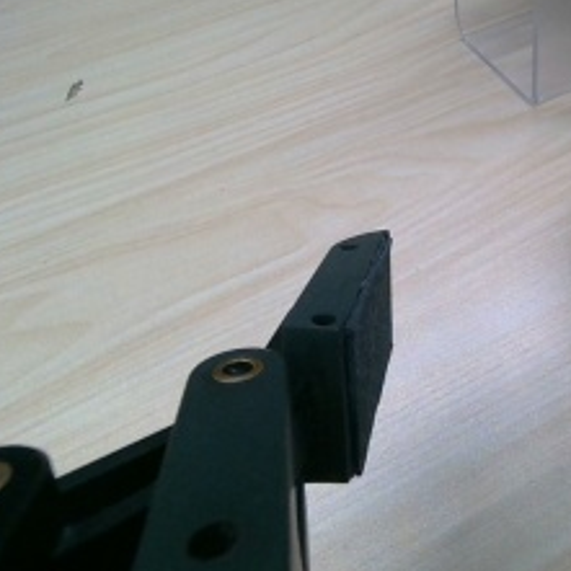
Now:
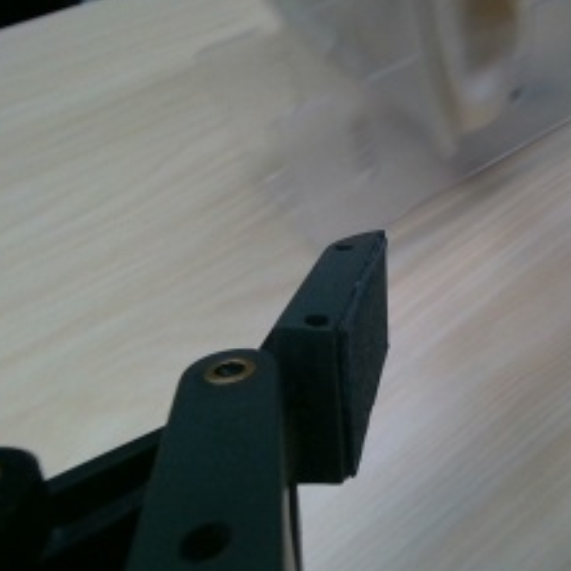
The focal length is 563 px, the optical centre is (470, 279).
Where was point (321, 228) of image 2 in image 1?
[541, 68]
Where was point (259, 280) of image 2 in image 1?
[466, 117]
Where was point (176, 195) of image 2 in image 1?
[378, 39]
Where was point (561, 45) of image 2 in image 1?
out of view
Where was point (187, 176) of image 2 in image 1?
[386, 24]
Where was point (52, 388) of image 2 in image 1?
[279, 185]
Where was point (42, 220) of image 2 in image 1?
[253, 49]
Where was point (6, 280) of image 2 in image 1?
[227, 95]
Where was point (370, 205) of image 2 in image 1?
out of view
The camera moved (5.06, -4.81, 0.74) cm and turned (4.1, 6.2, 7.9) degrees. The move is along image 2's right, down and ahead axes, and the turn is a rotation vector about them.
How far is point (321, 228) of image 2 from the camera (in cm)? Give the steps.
Match in image 1: (541, 68)
Lens distortion: small
With the camera's turn undone = (541, 68) rotated by (-4.1, -6.2, -7.9) degrees = (453, 110)
Shift in x = 453 − 321 = 132 px
Pixels from centre = 453 − 470 = -17 px
Depth = (focal length × move right − pixels from centre × move ahead) ÷ shift = (563 × 5.06 − (-17) × 0.74) ÷ 132 = (2848.78 − (-12.58)) ÷ 132 = 2861.36 ÷ 132 = 21.7 cm
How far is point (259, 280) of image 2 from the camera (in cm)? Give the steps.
Match in image 1: (466, 117)
Lens distortion: small
With the camera's turn undone = (466, 117) rotated by (-4.1, -6.2, -7.9) degrees = (386, 165)
Shift in x = 386 − 259 = 127 px
Pixels from centre = 386 − 470 = -84 px
Depth = (focal length × move right − pixels from centre × move ahead) ÷ shift = (563 × 5.06 − (-84) × 0.74) ÷ 127 = (2848.78 − (-62.16)) ÷ 127 = 2910.94 ÷ 127 = 22.9 cm
